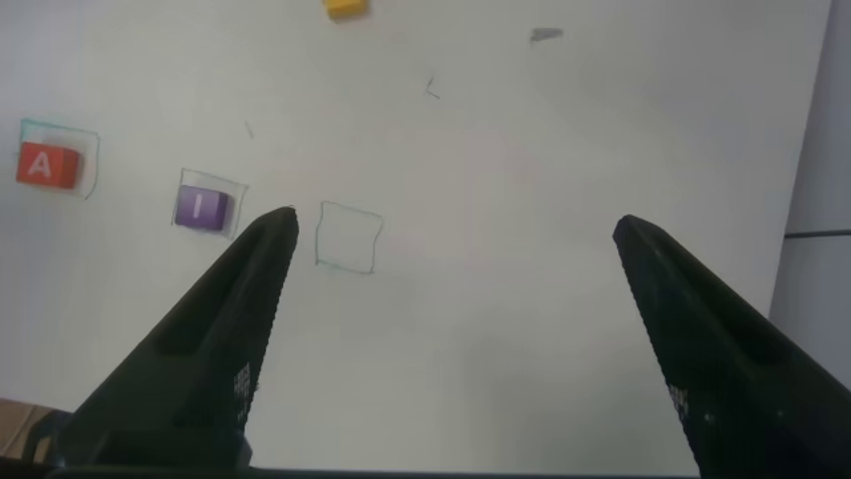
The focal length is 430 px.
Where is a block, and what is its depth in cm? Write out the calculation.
Pixel: (48, 164)
Edge pixels: (45, 185), (51, 147)
Size in pixels = sqrt((51 - 45)^2 + (185 - 147)^2) = 38 px
Actual size ≈ 2.8 cm
Distance from the camera = focal length * actual size / size in pixels = 430 * 2.8 / 38 = 31.7 cm
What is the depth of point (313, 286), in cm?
33.8
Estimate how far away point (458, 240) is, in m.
0.346
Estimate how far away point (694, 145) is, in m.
0.361
